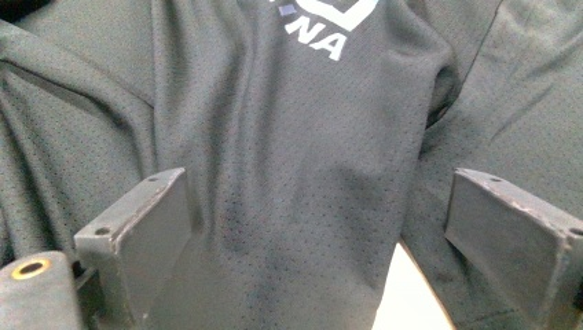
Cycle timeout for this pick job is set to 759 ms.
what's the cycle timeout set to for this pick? The cycle timeout is set to 759 ms.
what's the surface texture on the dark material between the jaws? Small dotted mesh holes
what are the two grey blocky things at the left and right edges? Gripper jaws
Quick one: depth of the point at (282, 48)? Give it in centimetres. 13.8 cm
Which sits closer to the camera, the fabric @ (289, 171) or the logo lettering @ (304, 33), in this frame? the fabric
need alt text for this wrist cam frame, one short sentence Two gripper jaws are open over rumpled dark grey cloth with a partly visible white print.
